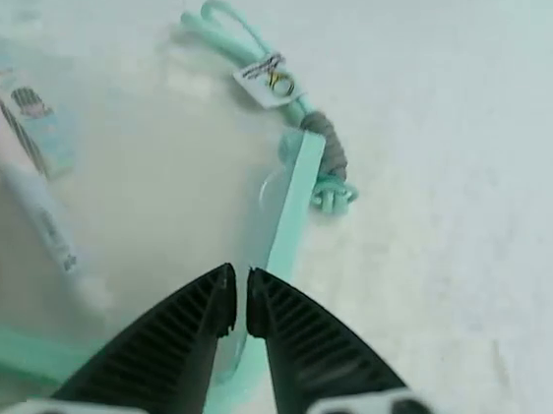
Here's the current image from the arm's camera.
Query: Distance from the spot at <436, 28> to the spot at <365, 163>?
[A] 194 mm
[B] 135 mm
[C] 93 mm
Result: [B]
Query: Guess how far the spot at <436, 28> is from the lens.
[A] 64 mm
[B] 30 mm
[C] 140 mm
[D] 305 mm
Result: [D]
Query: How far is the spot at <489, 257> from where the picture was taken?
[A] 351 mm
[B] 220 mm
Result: [B]
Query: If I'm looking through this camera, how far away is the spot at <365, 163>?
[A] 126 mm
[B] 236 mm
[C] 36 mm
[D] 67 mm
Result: [B]
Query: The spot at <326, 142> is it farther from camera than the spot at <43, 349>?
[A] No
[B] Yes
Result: [B]
